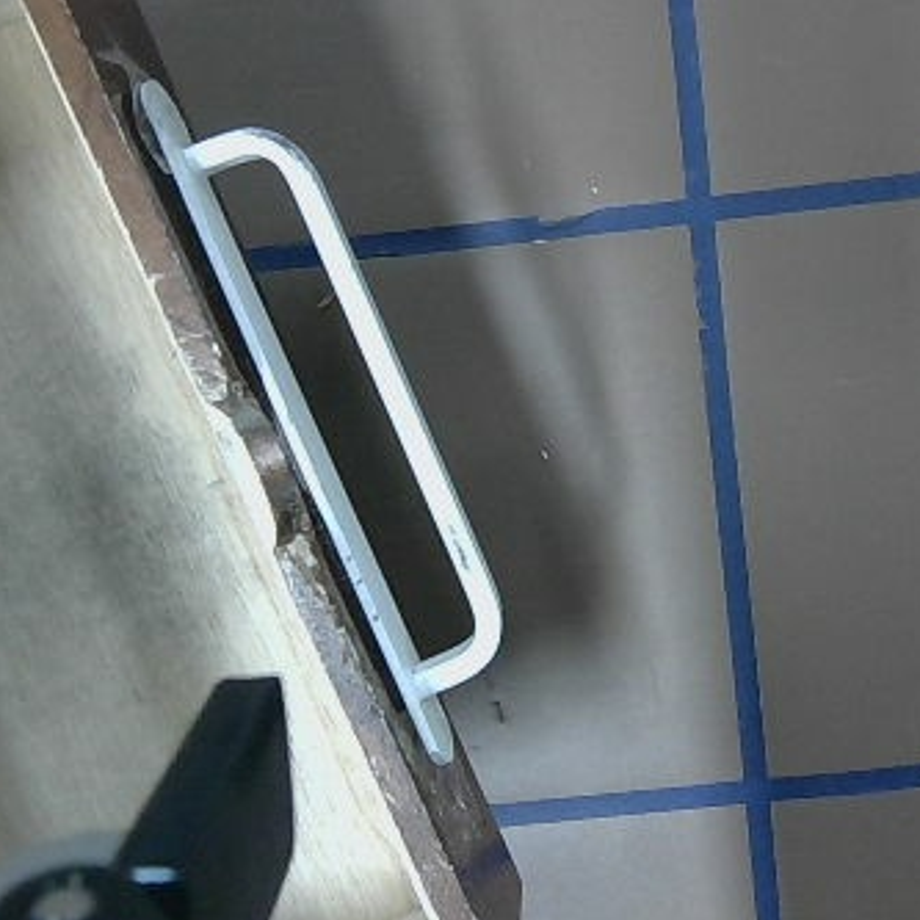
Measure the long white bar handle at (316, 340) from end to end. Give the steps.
Physical size ≈ 16.4 cm
Endpoints: (226, 132), (464, 680)
Size in the image = √((464 − 226)² + (680 − 132)²) = 597 px
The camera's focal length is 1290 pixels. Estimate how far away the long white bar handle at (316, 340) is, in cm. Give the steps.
Distance = focal length × physical size / size in the image = 1290 × 16.4 / 597 = 35.4 cm
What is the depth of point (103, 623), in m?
0.405
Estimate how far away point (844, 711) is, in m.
0.520
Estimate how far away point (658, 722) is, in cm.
52.2
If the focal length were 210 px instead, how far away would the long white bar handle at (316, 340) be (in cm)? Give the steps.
Distance = focal length × physical size / size in the image = 210 × 16.4 / 597 = 5.8 cm
